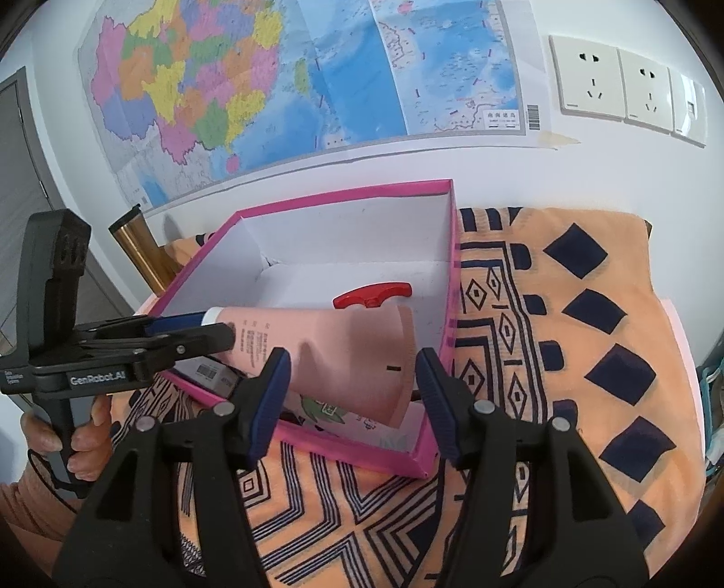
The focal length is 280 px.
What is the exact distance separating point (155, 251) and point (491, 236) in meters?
0.594

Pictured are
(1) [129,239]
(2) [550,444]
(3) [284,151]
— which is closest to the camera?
(2) [550,444]

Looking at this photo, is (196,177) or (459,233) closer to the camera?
(459,233)

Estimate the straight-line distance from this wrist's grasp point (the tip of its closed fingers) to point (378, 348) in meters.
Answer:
0.017

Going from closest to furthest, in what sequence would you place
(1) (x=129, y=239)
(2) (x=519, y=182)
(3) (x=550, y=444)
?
1. (3) (x=550, y=444)
2. (2) (x=519, y=182)
3. (1) (x=129, y=239)

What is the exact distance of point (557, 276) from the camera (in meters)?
0.247

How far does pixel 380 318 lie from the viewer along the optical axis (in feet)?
0.416

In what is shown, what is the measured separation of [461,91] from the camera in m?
0.215

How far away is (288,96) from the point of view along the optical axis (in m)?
0.281

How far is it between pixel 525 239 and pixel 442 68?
0.659 ft

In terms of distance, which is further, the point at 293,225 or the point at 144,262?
the point at 144,262

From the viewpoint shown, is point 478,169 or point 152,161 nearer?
point 478,169

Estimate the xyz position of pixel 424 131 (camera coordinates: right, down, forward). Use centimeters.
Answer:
(7.9, -16.5, 26.3)

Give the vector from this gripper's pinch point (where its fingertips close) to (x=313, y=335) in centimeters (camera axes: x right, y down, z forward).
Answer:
(-1.9, -1.2, 0.2)

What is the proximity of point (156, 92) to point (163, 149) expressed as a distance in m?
0.122

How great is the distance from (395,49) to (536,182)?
0.682ft

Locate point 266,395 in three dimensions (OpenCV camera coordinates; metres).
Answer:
(-0.027, 0.036, 0.082)

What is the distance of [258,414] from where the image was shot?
0.073m

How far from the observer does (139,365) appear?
100mm

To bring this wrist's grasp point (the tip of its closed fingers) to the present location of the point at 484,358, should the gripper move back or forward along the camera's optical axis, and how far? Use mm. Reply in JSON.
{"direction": "forward", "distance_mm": 91}

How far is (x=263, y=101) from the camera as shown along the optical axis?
293mm

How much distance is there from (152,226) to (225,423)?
0.764m

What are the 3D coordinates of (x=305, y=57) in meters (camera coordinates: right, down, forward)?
(-0.052, -0.260, 0.238)

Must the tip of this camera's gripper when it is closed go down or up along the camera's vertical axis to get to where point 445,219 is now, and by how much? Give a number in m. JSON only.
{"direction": "up", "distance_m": 0.104}

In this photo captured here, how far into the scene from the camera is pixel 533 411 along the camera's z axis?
0.165 metres

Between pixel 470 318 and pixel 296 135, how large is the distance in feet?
0.982

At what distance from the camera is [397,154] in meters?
0.293
